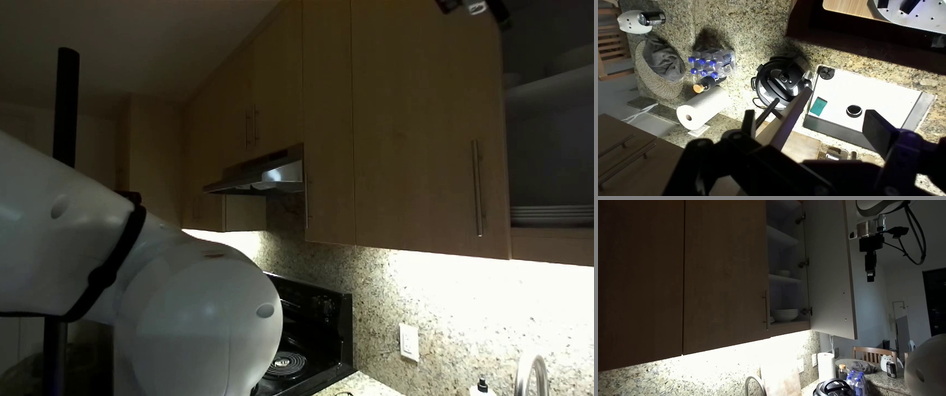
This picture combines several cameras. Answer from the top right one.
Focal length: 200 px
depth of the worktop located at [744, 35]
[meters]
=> 1.069 meters
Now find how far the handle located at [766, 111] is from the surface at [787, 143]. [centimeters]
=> 81.7 centimeters
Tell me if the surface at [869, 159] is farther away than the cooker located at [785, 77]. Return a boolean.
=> true
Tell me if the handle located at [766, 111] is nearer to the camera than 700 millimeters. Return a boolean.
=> true
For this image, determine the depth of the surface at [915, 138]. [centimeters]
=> 11.4 centimeters
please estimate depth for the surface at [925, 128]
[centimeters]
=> 93.3 centimeters
